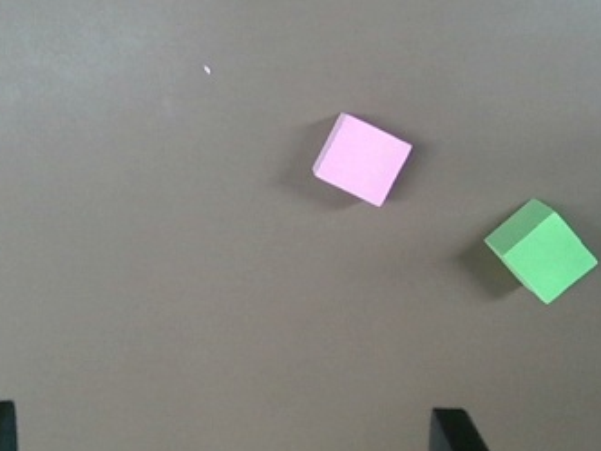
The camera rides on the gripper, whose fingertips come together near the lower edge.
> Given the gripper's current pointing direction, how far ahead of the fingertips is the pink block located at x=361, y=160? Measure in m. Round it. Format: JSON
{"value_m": 0.44}
